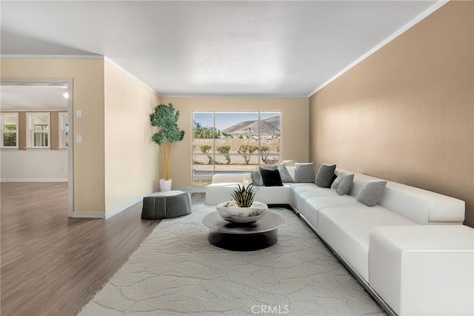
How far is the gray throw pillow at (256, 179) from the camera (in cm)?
593.8
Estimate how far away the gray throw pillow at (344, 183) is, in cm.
426.2
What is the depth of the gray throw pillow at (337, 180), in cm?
466.0
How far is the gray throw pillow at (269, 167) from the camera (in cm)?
610.2
